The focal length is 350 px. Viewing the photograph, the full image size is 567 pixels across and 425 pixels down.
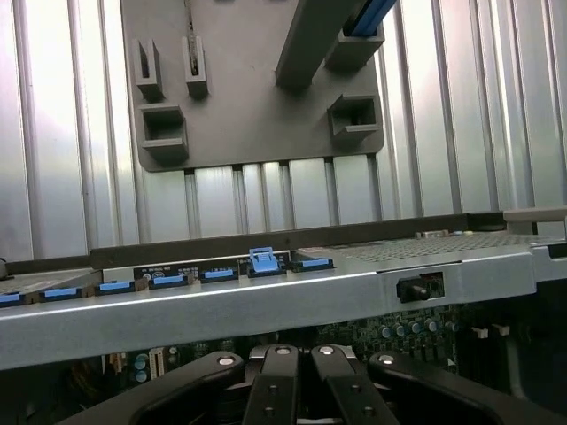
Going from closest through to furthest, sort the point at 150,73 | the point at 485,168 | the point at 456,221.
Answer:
the point at 150,73 < the point at 456,221 < the point at 485,168

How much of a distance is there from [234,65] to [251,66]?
1.4cm

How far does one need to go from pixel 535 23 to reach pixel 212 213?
36.5 cm

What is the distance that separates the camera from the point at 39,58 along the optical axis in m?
0.274

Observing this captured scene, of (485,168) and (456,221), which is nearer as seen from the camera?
(456,221)

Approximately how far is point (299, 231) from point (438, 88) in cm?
19.0

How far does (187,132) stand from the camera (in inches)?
11.16

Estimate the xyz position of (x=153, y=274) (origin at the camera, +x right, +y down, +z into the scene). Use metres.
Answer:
(-0.097, 0.044, 0.263)

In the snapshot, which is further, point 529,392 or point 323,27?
point 529,392

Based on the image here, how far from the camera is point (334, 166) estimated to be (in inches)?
12.02

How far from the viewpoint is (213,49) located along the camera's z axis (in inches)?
11.37

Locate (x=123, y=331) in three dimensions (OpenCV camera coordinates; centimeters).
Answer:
(-5.3, 3.8, 11.6)

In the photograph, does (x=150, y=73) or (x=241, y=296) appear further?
(x=150, y=73)

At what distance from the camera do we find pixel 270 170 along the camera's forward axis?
0.297 meters

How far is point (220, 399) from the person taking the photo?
0.094 meters

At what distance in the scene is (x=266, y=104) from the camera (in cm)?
29.4

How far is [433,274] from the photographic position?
135mm

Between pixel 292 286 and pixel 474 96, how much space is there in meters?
0.305

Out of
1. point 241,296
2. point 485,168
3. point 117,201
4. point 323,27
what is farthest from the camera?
point 485,168

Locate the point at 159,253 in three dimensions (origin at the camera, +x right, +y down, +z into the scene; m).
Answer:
(-0.094, 0.028, 0.266)

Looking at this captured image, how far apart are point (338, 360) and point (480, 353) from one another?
0.838 feet

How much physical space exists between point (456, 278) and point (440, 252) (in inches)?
1.22

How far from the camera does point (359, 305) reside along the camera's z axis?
5.06 inches
